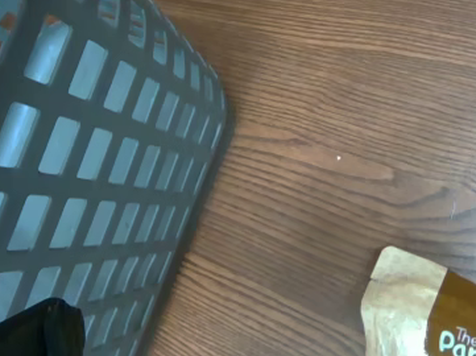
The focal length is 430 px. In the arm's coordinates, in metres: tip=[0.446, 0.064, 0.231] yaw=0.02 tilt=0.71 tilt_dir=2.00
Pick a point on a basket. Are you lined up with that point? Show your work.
Basket: pixel (58, 133)
Spot straight below the gripper: (378, 277)
Offset right in the image ≈ -0.116 m
Offset up in the image ≈ 0.065 m
Image right, in the arm's axes = (cos(yaw), sin(yaw)) = (cos(0.02), sin(0.02)) = (1.000, 0.020)
Image up, in the arm's axes = (-sin(yaw), cos(yaw)) = (-0.020, 1.000)
Move = offset right × image right + offset up × image up = -0.116 × (1.000, 0.020) + 0.065 × (-0.020, 1.000) = (-0.117, 0.063) m
Target = tip + move = (0.446, 0.064) + (-0.117, 0.063) = (0.329, 0.127) m
Length of the move = √((-0.117)² + 0.063²) = 0.133 m
Lined up (within 0.02 m)? 0.133 ≥ 0.02, so no
